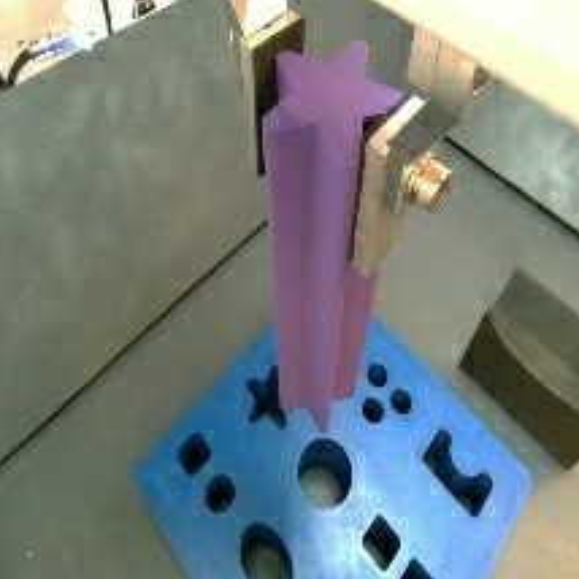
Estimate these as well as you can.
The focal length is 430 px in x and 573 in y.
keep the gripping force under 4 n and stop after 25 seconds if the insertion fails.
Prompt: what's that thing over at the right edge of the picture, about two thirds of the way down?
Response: it's a dark grey block with a curved scoop cut out of it.

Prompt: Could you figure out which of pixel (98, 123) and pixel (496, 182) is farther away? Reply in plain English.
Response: Pixel (496, 182), it's more distant.

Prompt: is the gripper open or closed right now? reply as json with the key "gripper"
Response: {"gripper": "closed"}

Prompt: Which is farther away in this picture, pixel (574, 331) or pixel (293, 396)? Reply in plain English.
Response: Pixel (574, 331) is more distant.

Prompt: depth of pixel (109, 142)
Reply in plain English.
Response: Roughly 41.1 cm.

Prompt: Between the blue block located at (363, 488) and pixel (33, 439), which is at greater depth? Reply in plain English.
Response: pixel (33, 439)

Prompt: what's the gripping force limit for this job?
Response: the gripping force has to stay under 4 n.

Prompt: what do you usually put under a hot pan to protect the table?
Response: a trivet

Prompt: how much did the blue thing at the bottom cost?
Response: i can't tell its price from a photo.

